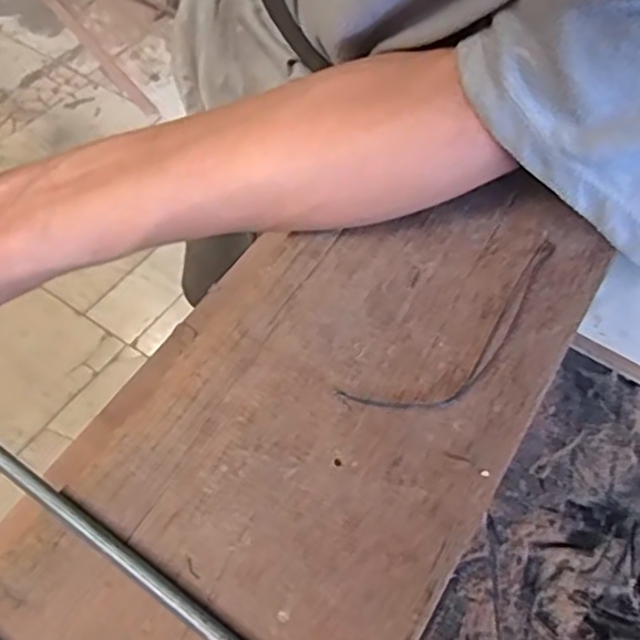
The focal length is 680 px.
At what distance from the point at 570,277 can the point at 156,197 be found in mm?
186

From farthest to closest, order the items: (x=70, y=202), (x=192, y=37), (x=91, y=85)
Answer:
(x=91, y=85)
(x=192, y=37)
(x=70, y=202)

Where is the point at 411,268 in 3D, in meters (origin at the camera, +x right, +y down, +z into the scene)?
(0.041, -0.023, 0.309)

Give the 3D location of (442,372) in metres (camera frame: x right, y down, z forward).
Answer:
(0.050, 0.022, 0.280)

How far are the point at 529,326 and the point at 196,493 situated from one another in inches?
6.11

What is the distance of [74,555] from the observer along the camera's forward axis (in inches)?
9.31

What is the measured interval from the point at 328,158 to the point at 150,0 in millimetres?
2257

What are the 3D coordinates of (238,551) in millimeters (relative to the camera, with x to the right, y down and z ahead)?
(-28, 81, 238)

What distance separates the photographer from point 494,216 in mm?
328

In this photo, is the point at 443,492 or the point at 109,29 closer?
the point at 443,492

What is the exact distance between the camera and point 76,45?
2.086 meters

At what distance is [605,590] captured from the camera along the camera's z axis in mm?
380

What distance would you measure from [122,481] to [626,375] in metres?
0.347

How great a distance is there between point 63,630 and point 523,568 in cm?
26.0

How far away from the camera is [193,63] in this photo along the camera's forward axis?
1.861 feet

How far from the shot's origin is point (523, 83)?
254 millimetres

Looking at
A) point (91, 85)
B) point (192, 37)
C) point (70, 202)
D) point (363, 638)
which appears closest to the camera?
point (363, 638)

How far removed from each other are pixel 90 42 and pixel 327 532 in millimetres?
2198

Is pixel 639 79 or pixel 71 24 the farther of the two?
pixel 71 24

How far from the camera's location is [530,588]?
1.245ft

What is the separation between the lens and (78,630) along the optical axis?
0.734ft

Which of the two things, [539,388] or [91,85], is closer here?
[539,388]

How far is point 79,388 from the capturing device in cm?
144.7
